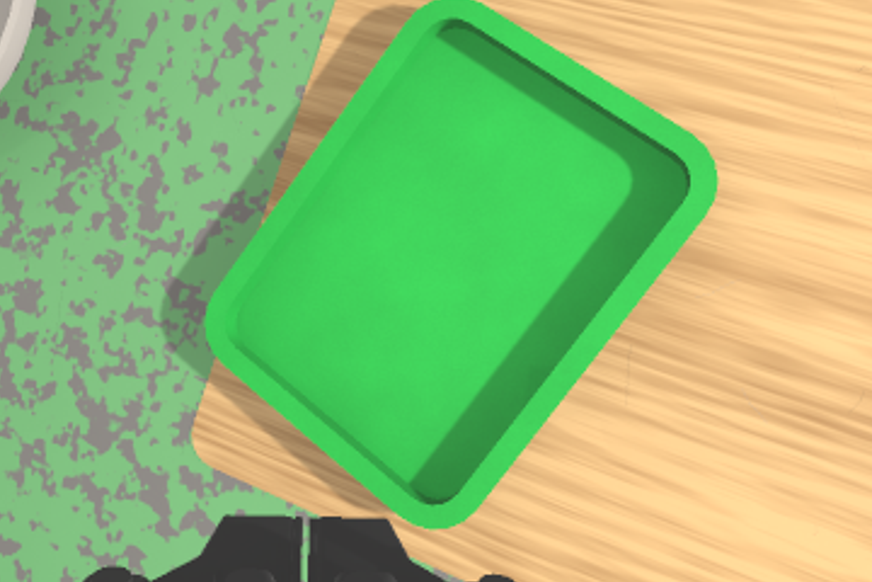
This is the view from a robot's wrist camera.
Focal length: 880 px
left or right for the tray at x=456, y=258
Easy: right.
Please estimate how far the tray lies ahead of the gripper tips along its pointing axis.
Around 13.5 cm forward.
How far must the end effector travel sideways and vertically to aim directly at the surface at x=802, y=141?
Adjust 12.8 cm to the right and 4.7 cm up.
